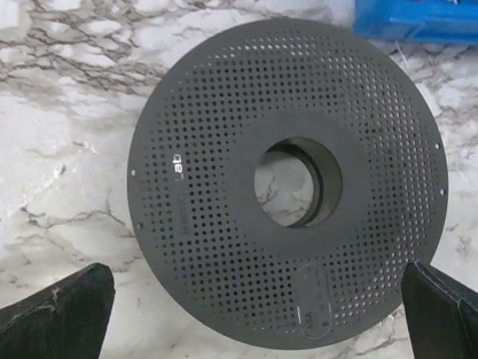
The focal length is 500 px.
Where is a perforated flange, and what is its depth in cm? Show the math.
Location: (284, 85)
Opposite edges: (287, 20), (287, 348)
Size in pixels = 348 - 20 = 328 px
Real size ≈ 19.6 cm
Distance from the camera = focal length · real size / size in pixels = 500 · 19.6 / 328 = 29.9 cm
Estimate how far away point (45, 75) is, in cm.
32.8
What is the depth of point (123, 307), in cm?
33.7
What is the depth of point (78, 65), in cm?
33.3
